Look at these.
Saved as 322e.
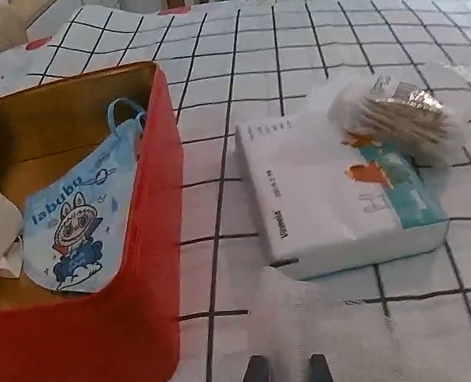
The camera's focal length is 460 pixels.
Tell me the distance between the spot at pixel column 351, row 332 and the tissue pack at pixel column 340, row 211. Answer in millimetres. That's roughly 57 mm.
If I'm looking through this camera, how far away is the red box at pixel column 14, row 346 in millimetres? Close to 150 mm.
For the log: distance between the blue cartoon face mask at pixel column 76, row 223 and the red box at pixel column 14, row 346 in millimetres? Somewhere around 99 mm.
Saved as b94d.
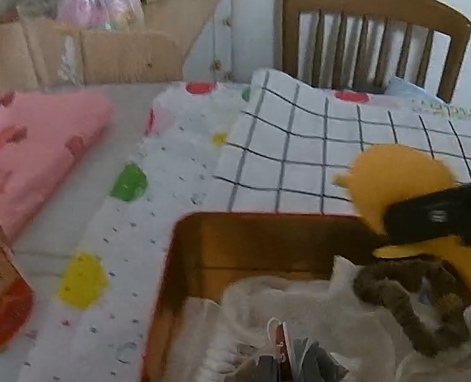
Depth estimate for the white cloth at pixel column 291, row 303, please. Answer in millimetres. The camera is 249 mm from the white cloth at pixel column 291, row 303.
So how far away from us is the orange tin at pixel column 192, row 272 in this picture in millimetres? About 306 mm from the camera.
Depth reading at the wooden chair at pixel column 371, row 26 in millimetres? Roughly 1071 mm.
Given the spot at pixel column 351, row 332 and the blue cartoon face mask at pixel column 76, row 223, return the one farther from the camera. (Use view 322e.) The blue cartoon face mask at pixel column 76, row 223 is deeper.
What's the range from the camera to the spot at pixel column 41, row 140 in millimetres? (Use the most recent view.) 457 mm from the camera.
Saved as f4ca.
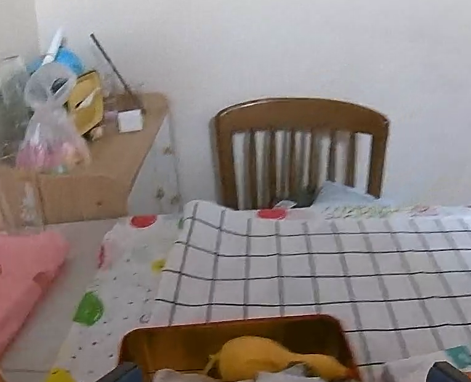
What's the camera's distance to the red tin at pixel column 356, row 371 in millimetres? The depth is 307 mm.
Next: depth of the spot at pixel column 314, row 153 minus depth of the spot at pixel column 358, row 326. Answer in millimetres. Something like 801 mm.
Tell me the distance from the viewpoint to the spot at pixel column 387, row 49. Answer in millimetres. Its depth is about 1197 mm.
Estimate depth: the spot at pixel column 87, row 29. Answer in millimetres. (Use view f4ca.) Estimated at 1168 mm.
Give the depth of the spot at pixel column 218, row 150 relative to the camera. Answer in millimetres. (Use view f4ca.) It's about 1250 mm away.
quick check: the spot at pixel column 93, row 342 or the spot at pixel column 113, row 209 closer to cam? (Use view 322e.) The nearer one is the spot at pixel column 93, row 342.
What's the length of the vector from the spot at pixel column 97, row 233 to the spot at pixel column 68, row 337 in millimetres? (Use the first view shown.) It comes to 86 mm.
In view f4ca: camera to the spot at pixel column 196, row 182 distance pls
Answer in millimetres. Roughly 1352 mm from the viewpoint.
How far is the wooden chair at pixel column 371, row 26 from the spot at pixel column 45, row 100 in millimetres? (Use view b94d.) The distance is about 846 mm.
